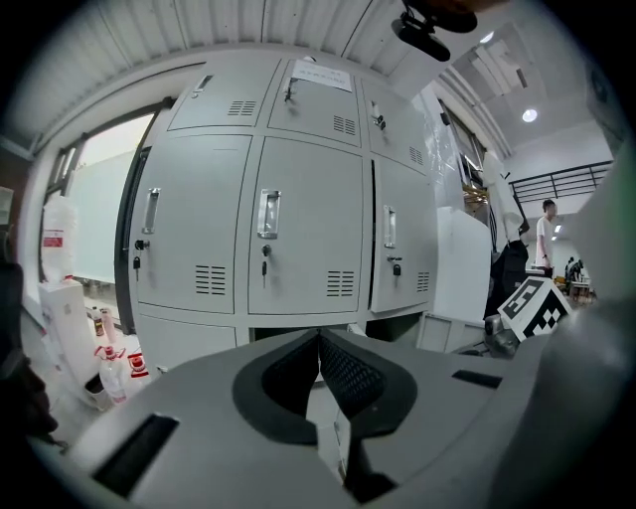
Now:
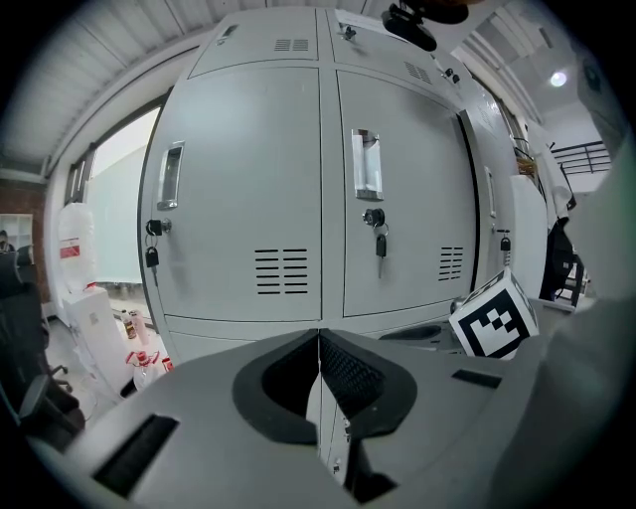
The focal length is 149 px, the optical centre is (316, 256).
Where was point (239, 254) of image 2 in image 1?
[187, 267]
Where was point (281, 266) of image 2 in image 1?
[210, 277]
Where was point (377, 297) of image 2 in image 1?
[272, 303]
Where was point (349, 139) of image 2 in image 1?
[258, 196]
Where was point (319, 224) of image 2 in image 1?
[233, 252]
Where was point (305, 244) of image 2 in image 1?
[224, 264]
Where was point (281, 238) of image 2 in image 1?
[210, 258]
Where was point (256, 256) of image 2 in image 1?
[196, 269]
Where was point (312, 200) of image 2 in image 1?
[230, 237]
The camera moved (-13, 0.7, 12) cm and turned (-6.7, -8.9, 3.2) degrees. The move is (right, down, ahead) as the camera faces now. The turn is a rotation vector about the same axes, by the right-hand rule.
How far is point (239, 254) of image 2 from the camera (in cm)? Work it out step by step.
Match in image 1: (187, 267)
Lens distortion: too large to triangulate
Estimated depth: about 18.0 cm
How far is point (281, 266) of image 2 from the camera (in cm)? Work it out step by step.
Match in image 1: (210, 277)
Lens distortion: too large to triangulate
Estimated depth: about 18.8 cm
